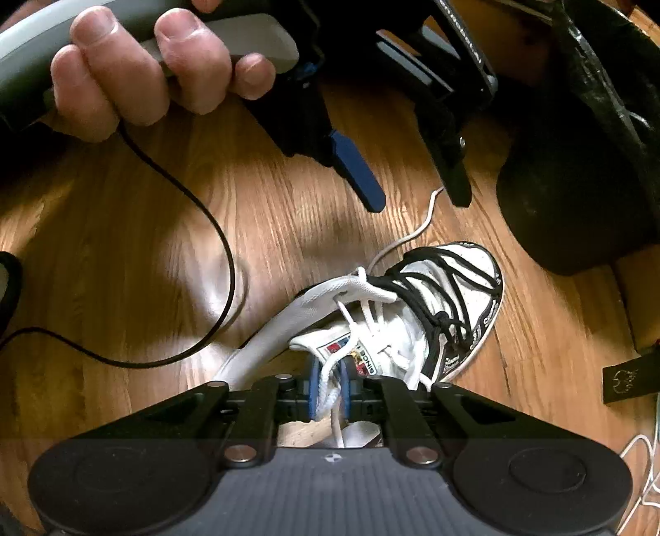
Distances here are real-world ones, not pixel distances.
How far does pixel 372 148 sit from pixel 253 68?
11.70 inches

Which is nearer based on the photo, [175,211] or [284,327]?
[284,327]

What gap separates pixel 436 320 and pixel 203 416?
159mm

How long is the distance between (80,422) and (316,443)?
0.809 feet

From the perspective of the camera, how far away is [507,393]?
276 millimetres

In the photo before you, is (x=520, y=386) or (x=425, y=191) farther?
(x=425, y=191)

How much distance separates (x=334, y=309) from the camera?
195 mm

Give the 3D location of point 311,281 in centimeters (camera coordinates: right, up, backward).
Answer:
(-1.7, 1.2, -29.6)

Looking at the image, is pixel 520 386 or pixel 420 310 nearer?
pixel 420 310

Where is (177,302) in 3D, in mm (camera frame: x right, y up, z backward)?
(-147, -9, -273)

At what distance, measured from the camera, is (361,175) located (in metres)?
0.185

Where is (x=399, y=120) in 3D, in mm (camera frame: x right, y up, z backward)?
(106, 260, -398)

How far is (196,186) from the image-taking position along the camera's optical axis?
1.048ft

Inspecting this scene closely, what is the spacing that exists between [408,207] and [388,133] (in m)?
0.132

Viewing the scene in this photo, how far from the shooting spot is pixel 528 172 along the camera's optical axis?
0.926 ft

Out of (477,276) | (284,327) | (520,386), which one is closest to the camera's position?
(284,327)

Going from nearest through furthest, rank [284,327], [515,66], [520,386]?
1. [284,327]
2. [520,386]
3. [515,66]

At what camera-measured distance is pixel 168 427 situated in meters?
0.063

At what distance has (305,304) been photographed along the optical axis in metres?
0.185

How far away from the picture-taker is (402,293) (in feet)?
0.647

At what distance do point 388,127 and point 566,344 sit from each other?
0.385m

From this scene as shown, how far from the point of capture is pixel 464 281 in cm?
24.5

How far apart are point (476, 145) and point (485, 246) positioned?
0.194m
